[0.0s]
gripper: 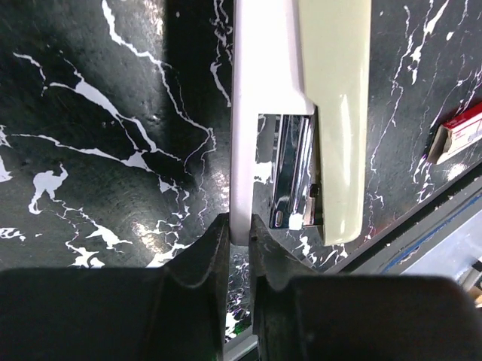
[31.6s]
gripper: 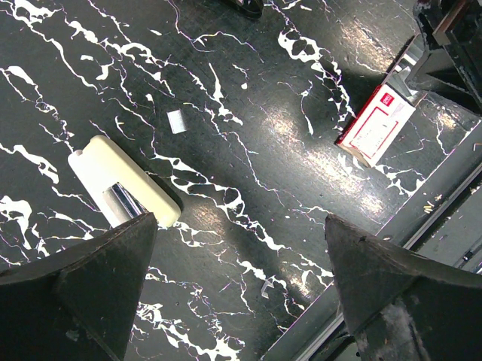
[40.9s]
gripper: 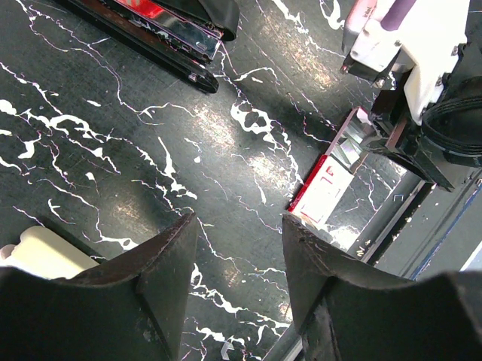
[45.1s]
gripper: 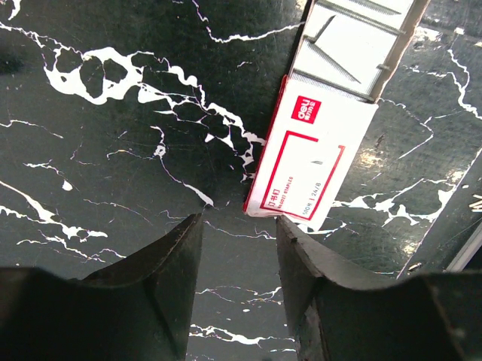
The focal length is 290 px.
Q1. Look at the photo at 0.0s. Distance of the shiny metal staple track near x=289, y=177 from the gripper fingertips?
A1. about 4.7 cm

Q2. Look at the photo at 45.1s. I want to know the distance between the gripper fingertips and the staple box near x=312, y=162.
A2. about 4.8 cm

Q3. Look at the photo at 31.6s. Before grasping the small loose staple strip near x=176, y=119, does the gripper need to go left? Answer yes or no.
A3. yes

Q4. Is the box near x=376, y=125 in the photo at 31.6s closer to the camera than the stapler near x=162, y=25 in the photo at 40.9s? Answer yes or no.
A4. no

